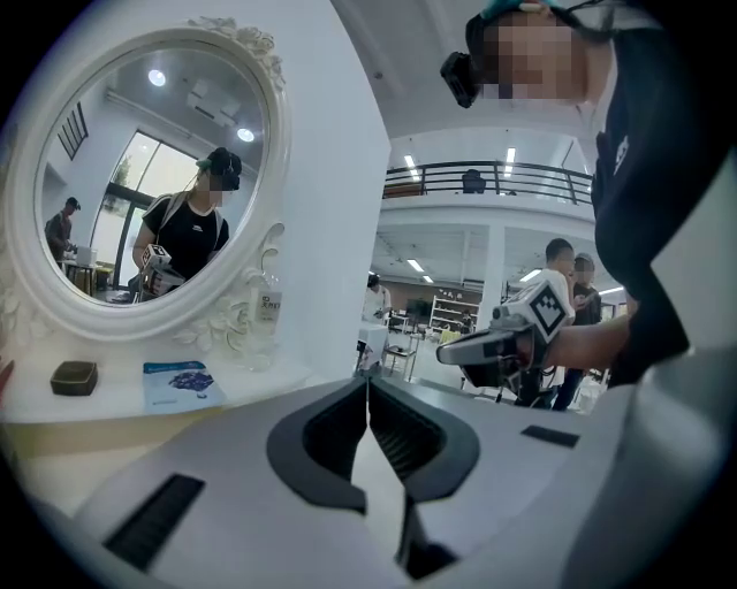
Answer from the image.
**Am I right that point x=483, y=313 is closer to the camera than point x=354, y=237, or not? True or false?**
false

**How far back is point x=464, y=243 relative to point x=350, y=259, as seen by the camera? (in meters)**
Behind point x=350, y=259, at a greater camera distance, sits point x=464, y=243, by 2.36 metres.

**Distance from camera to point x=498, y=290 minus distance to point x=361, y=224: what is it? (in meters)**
Measured from the camera, point x=498, y=290 sits behind point x=361, y=224 by 1.23 metres.

